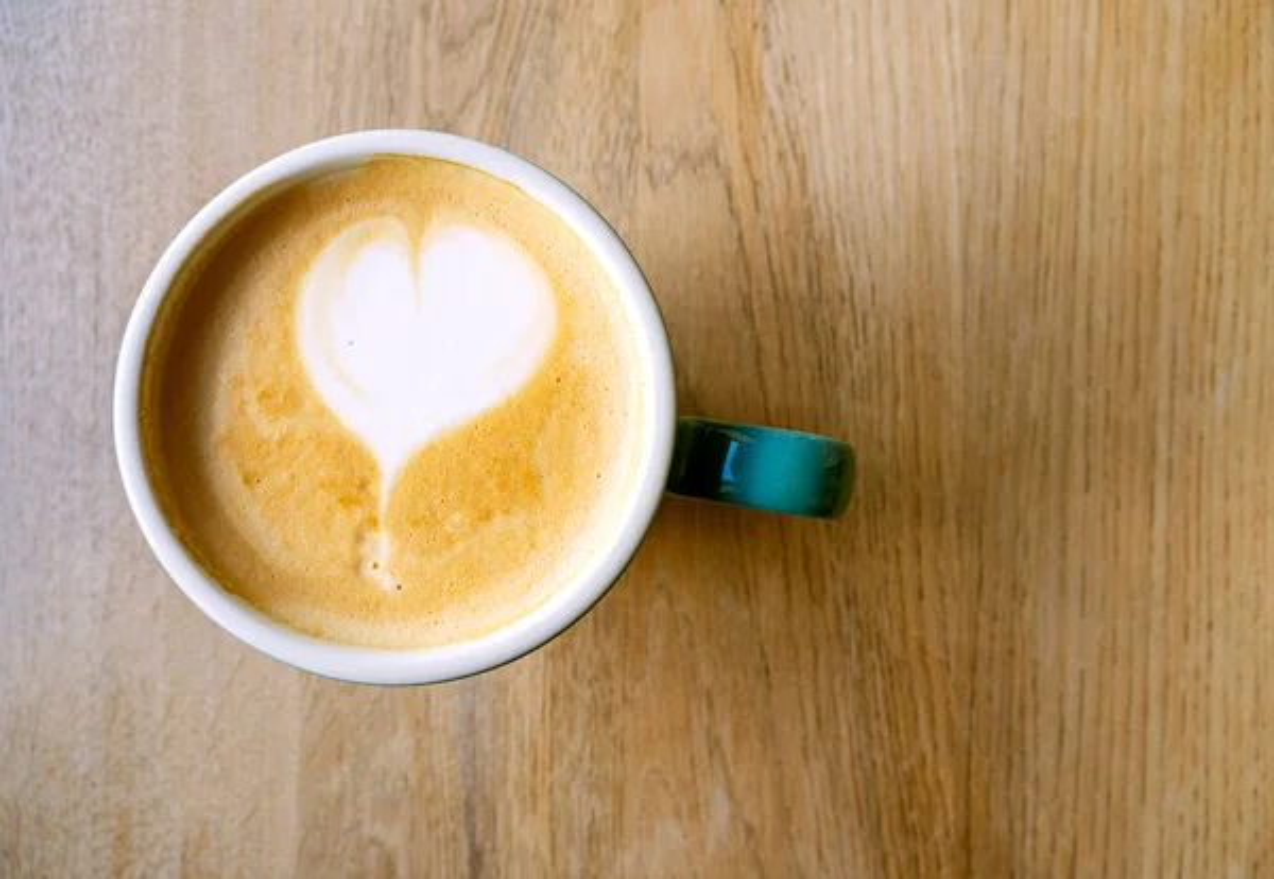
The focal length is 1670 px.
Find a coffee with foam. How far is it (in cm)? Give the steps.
Location: (391, 404)
Endpoints: (145, 438), (638, 370)
Size in the image = sqrt((638 - 145)^2 + (438 - 370)^2) = 498 px
True size: about 8.6 cm
Distance = focal length * true size / size in the image = 1670 * 8.6 / 498 = 28.8 cm
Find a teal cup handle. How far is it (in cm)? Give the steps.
Location: (761, 468)
Endpoints: (674, 453), (852, 483)
Size in the image = sqrt((852 - 674)^2 + (483 - 453)^2) = 181 px
True size: about 3.1 cm
Distance = focal length * true size / size in the image = 1670 * 3.1 / 181 = 28.6 cm
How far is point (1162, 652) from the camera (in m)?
0.317
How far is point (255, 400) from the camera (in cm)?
28.8
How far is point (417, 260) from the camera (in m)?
0.290
